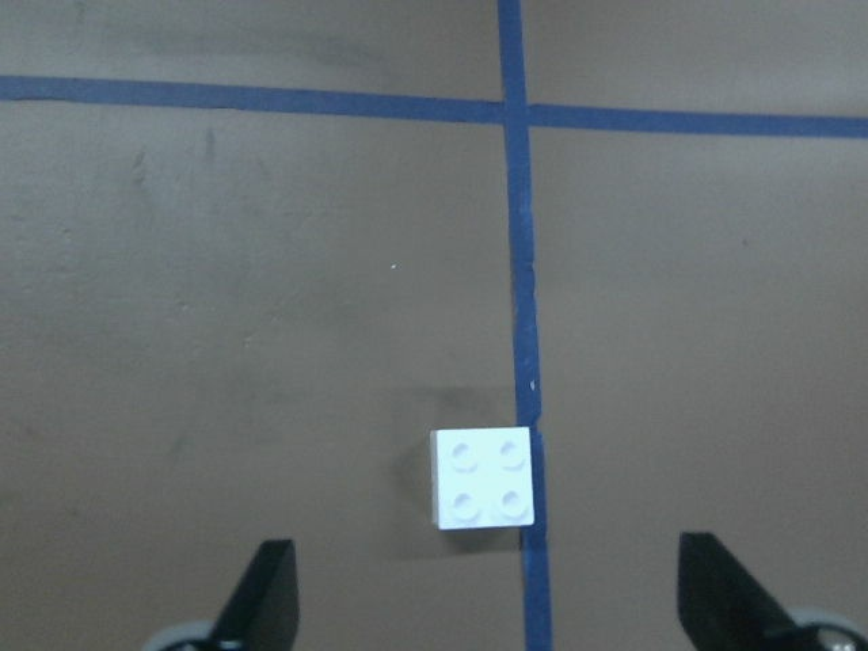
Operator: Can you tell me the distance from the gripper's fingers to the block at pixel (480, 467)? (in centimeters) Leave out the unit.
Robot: 5.2
